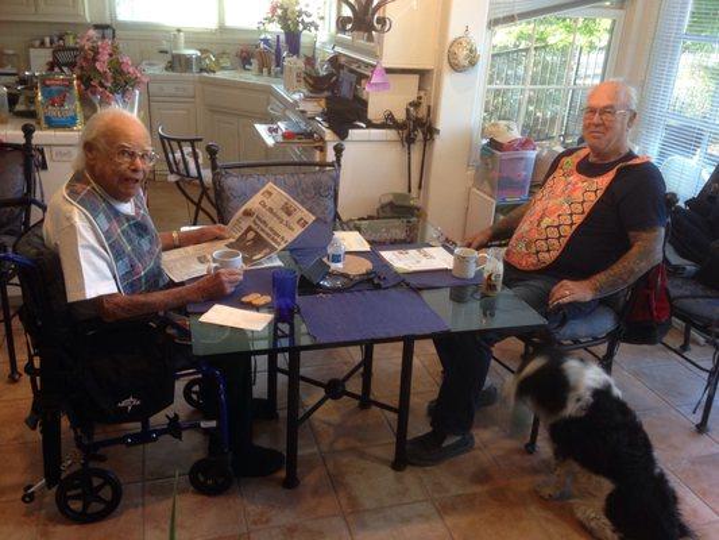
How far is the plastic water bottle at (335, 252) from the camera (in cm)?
205.7
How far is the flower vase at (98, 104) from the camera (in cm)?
314.3
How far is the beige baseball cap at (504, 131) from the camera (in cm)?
323.1
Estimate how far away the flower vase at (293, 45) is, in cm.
484.0
